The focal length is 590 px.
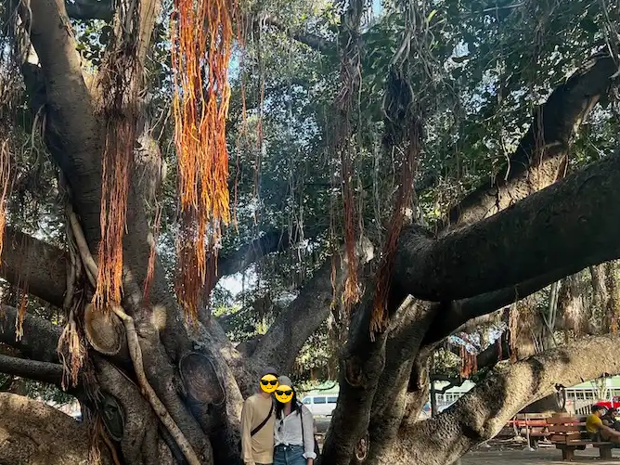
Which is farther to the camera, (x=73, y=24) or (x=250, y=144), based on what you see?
(x=73, y=24)

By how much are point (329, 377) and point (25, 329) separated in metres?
5.62

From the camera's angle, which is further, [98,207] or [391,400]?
[391,400]

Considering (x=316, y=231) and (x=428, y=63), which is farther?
(x=316, y=231)

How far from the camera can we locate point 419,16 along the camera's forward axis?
3.38 metres

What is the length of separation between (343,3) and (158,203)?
169 centimetres

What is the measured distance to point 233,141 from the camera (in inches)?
256

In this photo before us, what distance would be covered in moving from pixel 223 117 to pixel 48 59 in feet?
5.83

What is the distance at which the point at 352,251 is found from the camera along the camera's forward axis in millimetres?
3104

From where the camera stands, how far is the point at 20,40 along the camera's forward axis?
3.30 m

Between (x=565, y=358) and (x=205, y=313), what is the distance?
3.11 m

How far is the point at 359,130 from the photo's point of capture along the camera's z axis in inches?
143

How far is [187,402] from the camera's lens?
4.44 m

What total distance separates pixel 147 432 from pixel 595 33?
184 inches

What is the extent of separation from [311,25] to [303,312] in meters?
3.34

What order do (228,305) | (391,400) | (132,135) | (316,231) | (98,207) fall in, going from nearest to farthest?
(132,135) → (98,207) → (391,400) → (316,231) → (228,305)

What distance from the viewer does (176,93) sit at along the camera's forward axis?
2.14 m

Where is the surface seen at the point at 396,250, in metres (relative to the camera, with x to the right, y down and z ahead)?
(0.52, 0.11, 3.56)

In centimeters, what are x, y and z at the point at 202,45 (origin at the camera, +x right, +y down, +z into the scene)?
(-39, -68, 215)

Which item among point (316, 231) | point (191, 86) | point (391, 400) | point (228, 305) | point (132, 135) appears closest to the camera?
point (191, 86)

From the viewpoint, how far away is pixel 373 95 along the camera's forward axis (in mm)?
4837

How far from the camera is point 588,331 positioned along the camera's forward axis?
8.62 m

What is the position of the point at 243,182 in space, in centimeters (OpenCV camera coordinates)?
(-78, -58, 685)
